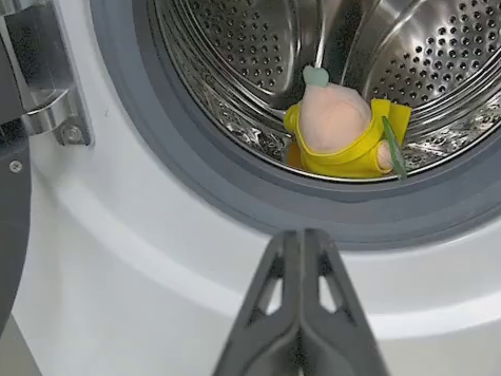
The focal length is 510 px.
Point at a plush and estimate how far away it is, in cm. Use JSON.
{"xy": [333, 121], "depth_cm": 46.6}
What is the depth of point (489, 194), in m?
0.37
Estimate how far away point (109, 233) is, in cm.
41.0
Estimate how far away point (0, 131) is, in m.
0.32
